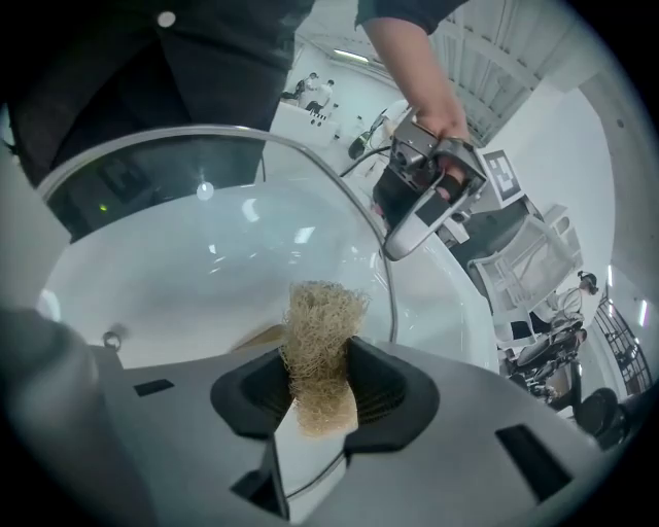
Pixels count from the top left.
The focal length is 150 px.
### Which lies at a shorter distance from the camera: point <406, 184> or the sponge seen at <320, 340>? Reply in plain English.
Depth-wise, of point <406, 184> and the sponge seen at <320, 340>, the nearer is the sponge seen at <320, 340>.

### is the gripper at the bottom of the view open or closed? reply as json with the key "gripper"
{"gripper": "closed"}

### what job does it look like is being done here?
it looks like someone is using grippers to scrub a clear, metal-rimmed lid over a white basin.

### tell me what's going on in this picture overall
a gripper with black jaws is holding a rough, straw-coloured scrubber over a shiny white basin, with a clear, metal-rimmed round piece in front of it. someone in dark clothes stands over it with a hand on another metal gripper device. behind them is a bright white room with a few other people and some white chairs.

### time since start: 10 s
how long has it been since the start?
10 seconds

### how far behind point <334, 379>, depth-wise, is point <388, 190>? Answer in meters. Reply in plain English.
The offset in depth of point <388, 190> relative to point <334, 379> is 0.093 m.

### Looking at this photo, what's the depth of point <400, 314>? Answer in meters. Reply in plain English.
The camera sees point <400, 314> at a depth of 0.269 m.

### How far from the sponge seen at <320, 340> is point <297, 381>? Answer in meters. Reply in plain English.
The straight-line distance between point <297, 381> and the sponge seen at <320, 340> is 0.034 m.

